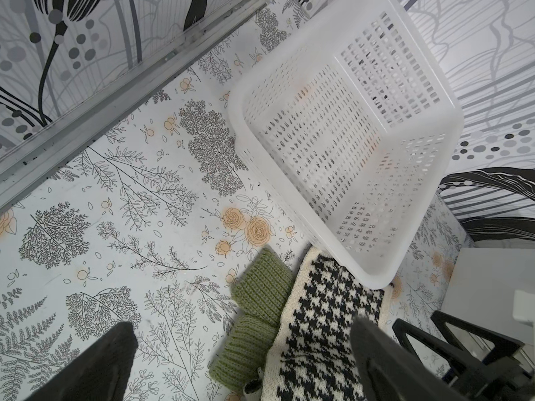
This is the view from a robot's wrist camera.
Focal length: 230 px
The green knitted cloth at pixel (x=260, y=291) left of the gripper? Yes or no?
No.
Determine if the end effector, advanced 0.31 meters along its pointing direction, would still be short of the green knitted cloth. Yes or no?
No.
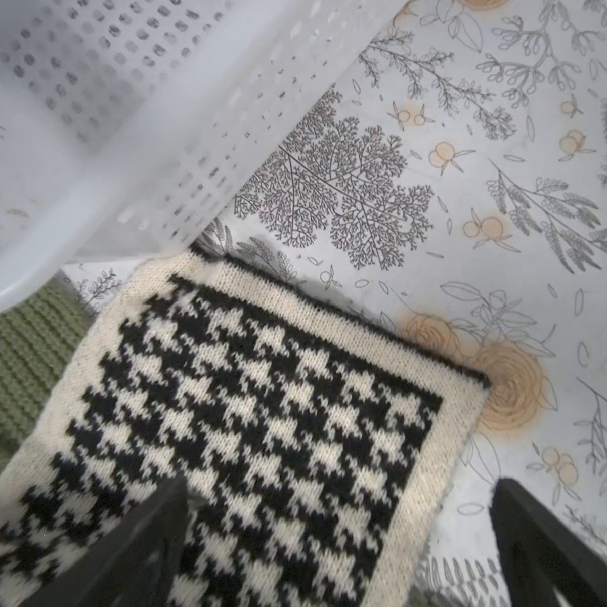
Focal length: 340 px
The knit at pixel (x=227, y=384) left of the gripper? Yes or no?
Yes.
Determine if the end effector, advanced 0.05 meters along its pointing direction, would still be short of the knit at pixel (x=227, y=384). Yes or no?
Yes.
